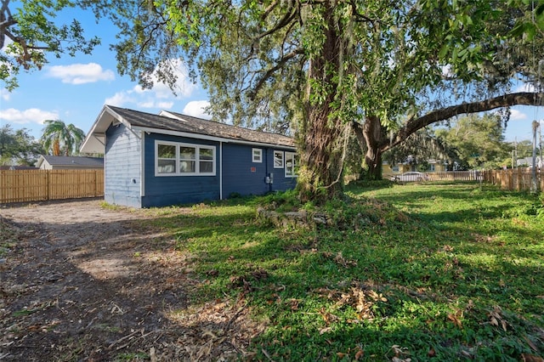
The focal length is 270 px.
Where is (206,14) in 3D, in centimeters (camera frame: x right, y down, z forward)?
(-136, -349, 557)

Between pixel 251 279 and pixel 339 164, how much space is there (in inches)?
142

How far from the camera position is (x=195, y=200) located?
10289 mm

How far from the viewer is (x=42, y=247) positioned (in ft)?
15.5

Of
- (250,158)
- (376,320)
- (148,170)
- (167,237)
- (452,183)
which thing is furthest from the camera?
(452,183)

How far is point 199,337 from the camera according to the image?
217 centimetres

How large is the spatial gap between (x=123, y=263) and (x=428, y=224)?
578 centimetres

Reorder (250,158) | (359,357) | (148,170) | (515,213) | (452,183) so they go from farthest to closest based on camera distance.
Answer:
1. (452,183)
2. (250,158)
3. (148,170)
4. (515,213)
5. (359,357)

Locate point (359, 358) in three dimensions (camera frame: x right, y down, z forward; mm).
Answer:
(595, 1211, 1815)

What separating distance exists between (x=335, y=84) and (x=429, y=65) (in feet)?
6.98

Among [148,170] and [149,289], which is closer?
[149,289]

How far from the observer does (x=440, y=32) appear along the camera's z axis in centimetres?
260

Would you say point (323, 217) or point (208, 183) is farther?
point (208, 183)

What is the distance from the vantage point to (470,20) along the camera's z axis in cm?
196

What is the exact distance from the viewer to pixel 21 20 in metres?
9.45

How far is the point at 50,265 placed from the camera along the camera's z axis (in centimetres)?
387

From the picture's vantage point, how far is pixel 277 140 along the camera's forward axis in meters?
14.9

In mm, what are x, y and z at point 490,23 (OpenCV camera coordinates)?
(6361, -4600, 7750)

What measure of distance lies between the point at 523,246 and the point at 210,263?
16.4 feet

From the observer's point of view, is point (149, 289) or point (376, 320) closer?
point (376, 320)

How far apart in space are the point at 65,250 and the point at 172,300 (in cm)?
308

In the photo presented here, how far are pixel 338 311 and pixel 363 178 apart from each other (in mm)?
17815

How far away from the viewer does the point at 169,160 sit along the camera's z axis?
9609 mm
